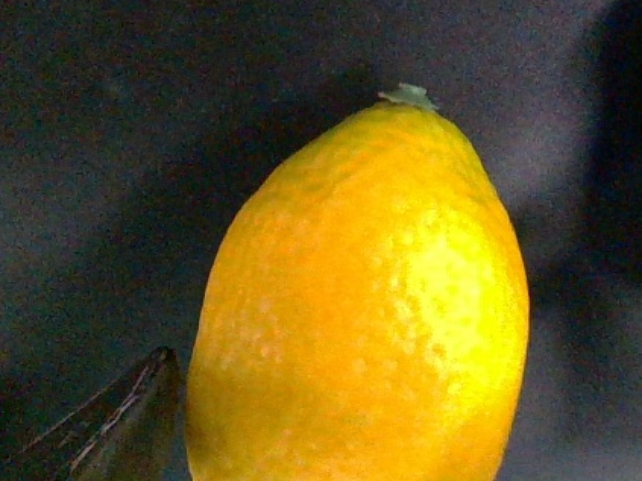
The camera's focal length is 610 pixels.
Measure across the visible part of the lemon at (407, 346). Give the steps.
Actual size ~ 5.0 cm
Endpoints: (204, 303), (525, 371)
Size in the image = sqrt((525 - 204)**2 + (371 - 303)**2) = 328 px
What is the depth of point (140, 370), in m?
0.089
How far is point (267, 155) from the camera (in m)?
0.132
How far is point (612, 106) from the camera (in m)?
0.119
